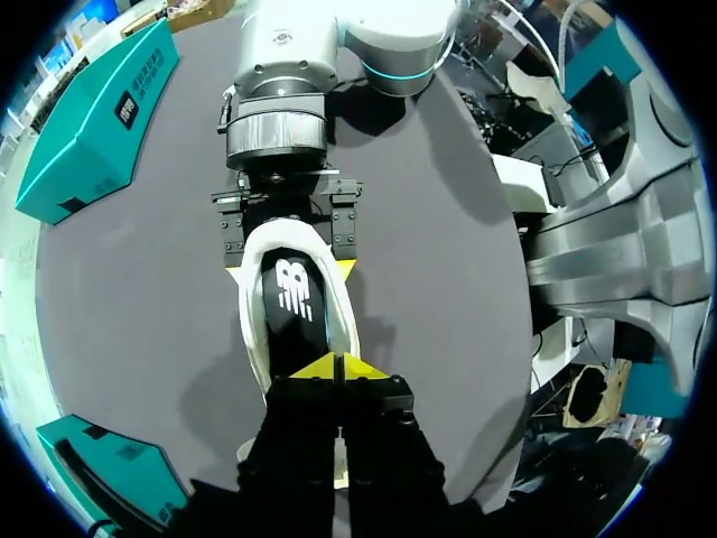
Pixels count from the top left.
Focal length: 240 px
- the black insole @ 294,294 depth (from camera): 0.212 meters.
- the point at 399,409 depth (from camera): 0.073 meters.
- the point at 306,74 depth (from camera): 0.142 meters.
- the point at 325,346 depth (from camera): 0.213 meters.
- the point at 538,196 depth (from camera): 0.650 meters.
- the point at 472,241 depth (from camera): 0.307 meters.
